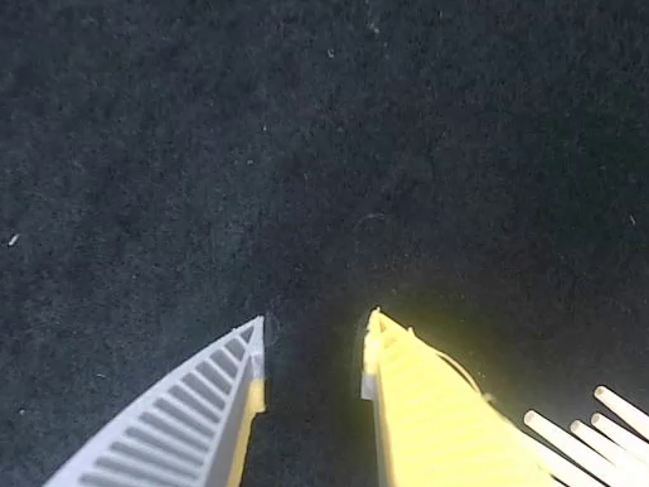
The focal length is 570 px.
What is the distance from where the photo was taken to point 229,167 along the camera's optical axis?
0.150 m

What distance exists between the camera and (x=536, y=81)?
15.6 cm

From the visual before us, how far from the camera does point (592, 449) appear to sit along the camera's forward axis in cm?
16.0

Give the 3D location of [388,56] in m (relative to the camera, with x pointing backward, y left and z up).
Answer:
(-0.153, -0.017, 0.050)

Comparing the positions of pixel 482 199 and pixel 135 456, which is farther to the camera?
pixel 482 199

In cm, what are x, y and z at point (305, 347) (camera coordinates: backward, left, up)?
(-15.3, 0.5, -2.8)

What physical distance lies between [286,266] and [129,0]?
0.257ft

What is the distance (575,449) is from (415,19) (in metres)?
0.126

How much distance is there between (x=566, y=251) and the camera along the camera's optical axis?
158mm

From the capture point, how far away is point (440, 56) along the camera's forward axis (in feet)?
0.506

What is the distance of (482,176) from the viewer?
156 mm

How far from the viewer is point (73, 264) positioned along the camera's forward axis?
0.148 metres

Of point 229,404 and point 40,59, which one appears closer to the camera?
point 229,404

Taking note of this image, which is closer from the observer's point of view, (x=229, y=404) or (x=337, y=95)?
(x=229, y=404)

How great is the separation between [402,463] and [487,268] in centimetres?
8.1

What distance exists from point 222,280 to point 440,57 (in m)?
0.083

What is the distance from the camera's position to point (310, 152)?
0.499ft

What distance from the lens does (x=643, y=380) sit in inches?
6.33

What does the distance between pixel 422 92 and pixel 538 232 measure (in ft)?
0.163

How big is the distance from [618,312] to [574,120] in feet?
0.179

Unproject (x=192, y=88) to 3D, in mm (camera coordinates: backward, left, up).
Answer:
(-149, 34, 40)
